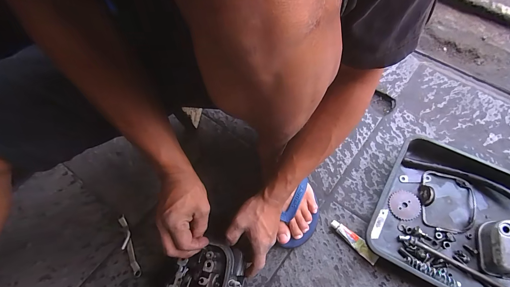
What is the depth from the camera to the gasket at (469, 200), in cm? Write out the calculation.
Edge pixels: (449, 175), (449, 233)
Actual span across the view ≈ 12.0 cm
Span in the image = 233 − 175 = 58 px
Focal length ≈ 250 px
Depth = focal length × actual span / span in the image = 250 × 12.0 / 58 = 51.7 cm
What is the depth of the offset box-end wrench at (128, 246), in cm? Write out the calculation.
Edge pixels: (119, 217), (136, 277)
Actual span across the view ≈ 12.8 cm
Span in the image = √((136 − 119)² + (277 − 217)²) = 62 px
Depth = focal length × actual span / span in the image = 250 × 12.8 / 62 = 51.6 cm
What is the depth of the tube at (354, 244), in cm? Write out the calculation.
Edge pixels: (332, 220), (376, 261)
Actual span across the view ≈ 12.0 cm
Span in the image = √((376 − 332)² + (261 − 220)²) = 60 px
Depth = focal length × actual span / span in the image = 250 × 12.0 / 60 = 50.0 cm
